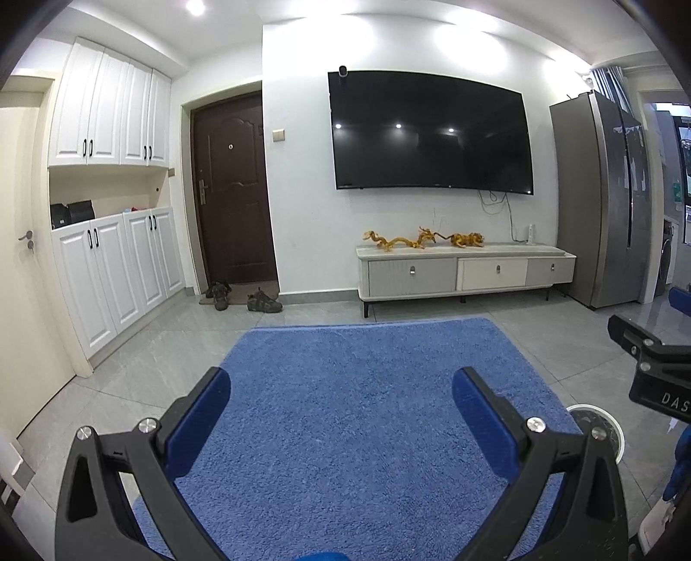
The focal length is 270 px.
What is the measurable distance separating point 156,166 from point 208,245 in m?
1.022

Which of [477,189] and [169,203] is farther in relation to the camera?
[169,203]

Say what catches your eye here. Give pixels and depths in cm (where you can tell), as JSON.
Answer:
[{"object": "blue rug", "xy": [367, 388], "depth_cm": 40.7}, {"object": "trash bin", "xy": [605, 421]}, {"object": "grey tiled floor", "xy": [143, 362], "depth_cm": 128.7}]

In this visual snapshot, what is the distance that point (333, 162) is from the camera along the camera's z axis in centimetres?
165.6

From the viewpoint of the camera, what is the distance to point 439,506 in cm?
19.8

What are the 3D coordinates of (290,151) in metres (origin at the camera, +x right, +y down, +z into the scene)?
(-0.359, -0.972, 1.637)

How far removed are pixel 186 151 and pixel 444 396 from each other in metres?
2.860

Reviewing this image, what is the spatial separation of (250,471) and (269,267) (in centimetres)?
240.9

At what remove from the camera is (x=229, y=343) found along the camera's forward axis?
5.037 feet

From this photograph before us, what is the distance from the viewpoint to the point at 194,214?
91.60 inches

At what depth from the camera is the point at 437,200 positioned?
1717 mm

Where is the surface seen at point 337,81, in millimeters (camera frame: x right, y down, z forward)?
(-32, -1417, 1379)

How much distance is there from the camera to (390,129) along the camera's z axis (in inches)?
59.03

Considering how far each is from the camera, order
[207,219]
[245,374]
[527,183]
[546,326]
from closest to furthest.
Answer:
[245,374]
[546,326]
[527,183]
[207,219]

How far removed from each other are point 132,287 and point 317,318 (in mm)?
1509

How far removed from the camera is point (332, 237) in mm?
1842

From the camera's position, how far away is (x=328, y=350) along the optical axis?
52.5cm
